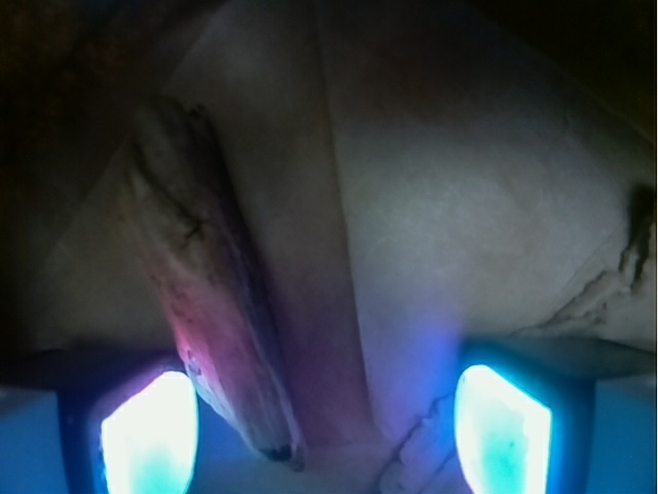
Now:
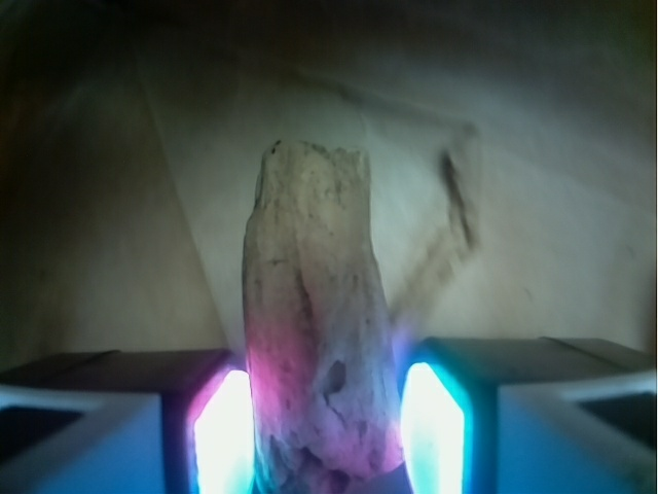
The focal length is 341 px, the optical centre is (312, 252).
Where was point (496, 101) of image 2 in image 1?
out of view
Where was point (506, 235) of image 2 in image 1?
out of view
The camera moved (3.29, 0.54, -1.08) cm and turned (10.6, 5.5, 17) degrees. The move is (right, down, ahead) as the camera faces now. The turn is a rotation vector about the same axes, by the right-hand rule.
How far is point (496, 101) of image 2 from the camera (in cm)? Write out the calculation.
Same point in image 1: out of view, so can't triangulate
Depth ≈ 7.0 cm
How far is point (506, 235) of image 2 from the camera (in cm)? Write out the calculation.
Same point in image 1: out of view, so can't triangulate
Depth ≈ 6.7 cm
